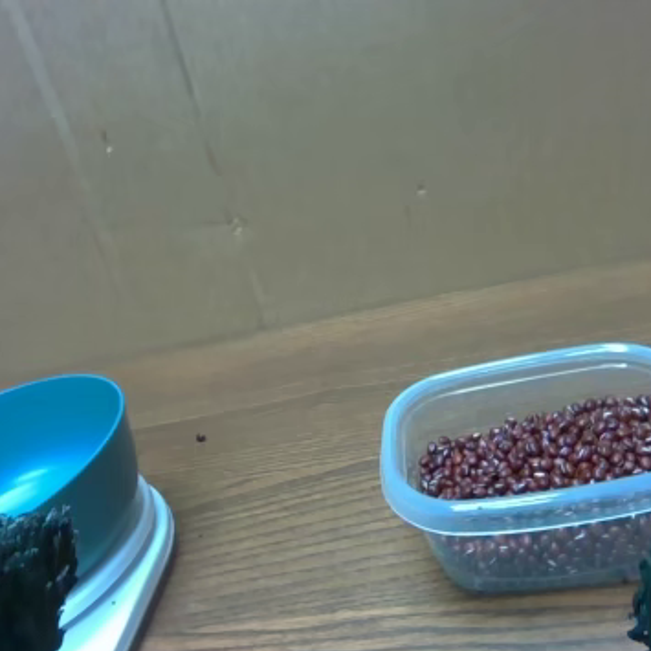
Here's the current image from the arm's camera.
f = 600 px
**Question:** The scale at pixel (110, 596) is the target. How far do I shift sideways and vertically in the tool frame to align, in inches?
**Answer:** Left by 5.3 inches, down by 7.5 inches.

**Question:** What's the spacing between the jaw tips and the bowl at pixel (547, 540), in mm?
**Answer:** 187 millimetres.

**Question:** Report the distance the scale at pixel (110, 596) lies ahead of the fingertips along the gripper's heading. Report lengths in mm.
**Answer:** 153 millimetres.

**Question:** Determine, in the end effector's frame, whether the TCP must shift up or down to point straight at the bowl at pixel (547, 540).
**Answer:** Down.

